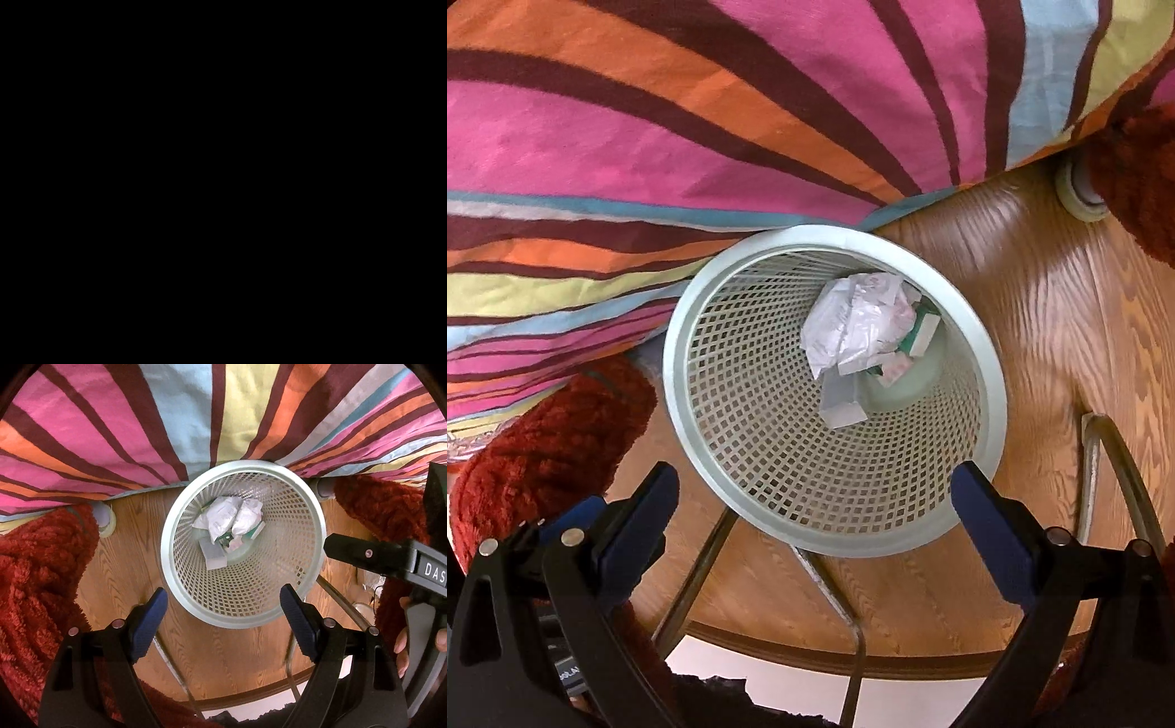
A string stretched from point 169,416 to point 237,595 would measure 29.9 centimetres.
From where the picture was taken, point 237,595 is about 31.6 centimetres away.
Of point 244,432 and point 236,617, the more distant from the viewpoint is point 236,617.
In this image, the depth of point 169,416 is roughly 7.8 centimetres.
